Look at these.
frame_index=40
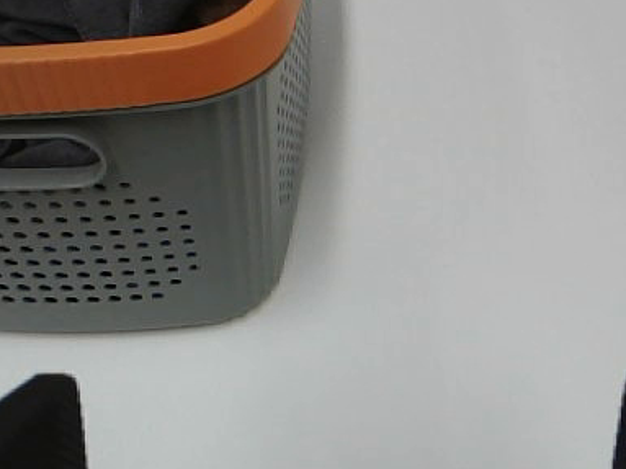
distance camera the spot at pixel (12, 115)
296 millimeters
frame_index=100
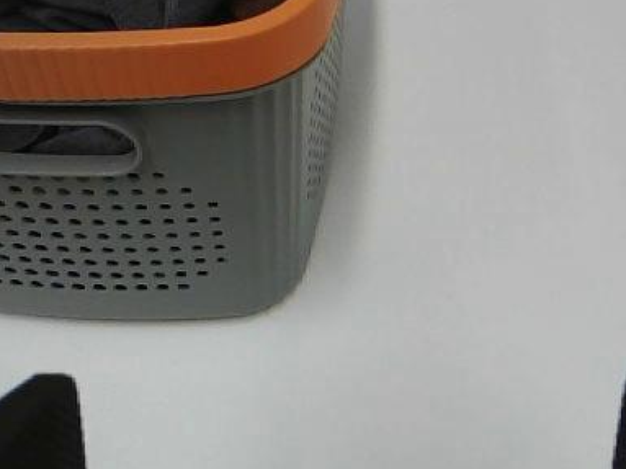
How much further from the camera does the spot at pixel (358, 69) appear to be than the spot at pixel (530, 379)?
168 millimeters
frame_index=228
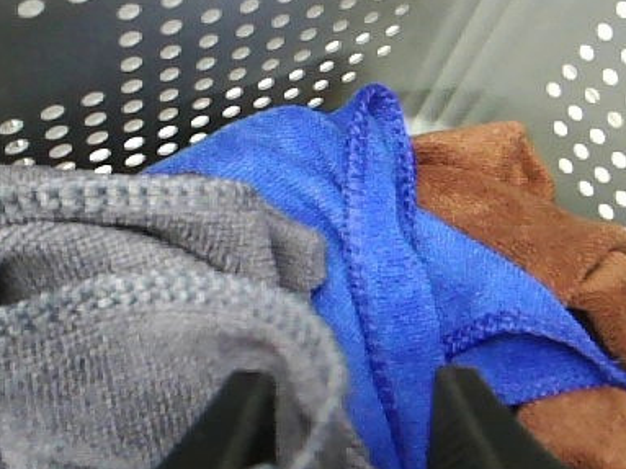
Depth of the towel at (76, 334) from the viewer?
134 millimeters
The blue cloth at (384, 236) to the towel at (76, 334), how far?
87 millimeters
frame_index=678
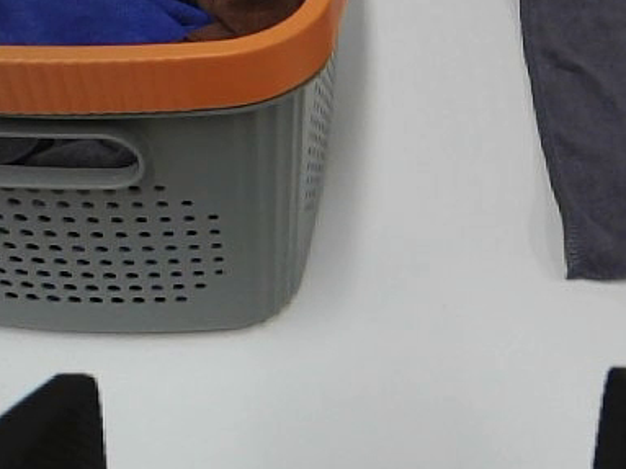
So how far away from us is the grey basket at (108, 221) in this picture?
355 millimeters
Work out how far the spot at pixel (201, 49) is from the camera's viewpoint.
284 millimeters
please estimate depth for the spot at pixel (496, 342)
432 millimeters
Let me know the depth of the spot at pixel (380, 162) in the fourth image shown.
523 millimeters
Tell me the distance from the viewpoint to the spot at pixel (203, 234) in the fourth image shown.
366 millimeters
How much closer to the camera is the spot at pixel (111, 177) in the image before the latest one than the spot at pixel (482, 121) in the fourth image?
405 millimeters
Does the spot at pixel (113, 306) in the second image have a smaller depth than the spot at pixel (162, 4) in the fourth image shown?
yep
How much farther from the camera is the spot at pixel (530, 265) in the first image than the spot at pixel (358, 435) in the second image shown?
64 millimeters
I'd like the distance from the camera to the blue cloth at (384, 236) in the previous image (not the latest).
199 millimeters
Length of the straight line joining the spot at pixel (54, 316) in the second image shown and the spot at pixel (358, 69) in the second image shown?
274 millimeters
